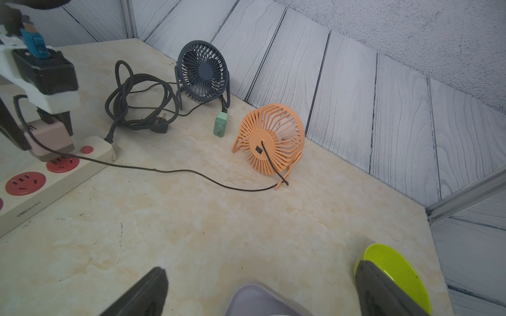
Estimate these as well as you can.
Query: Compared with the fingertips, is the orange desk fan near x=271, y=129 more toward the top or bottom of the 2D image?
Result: The orange desk fan near x=271, y=129 is closer to the top edge than the fingertips.
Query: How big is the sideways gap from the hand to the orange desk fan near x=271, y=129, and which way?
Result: Close to 3.2 cm right.
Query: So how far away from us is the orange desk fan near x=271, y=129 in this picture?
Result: The depth is 33.4 cm.
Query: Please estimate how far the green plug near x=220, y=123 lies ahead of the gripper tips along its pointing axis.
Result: 35.5 cm ahead.
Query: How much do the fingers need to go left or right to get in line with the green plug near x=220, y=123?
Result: 7.9 cm left, approximately.
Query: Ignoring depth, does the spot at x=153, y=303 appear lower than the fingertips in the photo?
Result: Yes.
